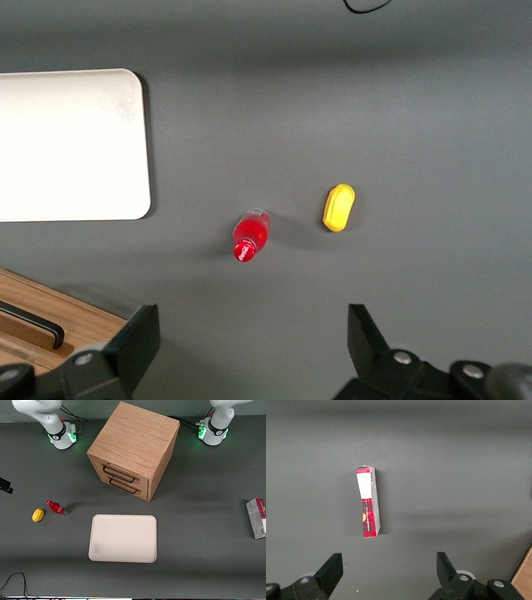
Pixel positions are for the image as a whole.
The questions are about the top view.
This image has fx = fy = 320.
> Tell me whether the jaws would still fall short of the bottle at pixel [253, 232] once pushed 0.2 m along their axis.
Yes.
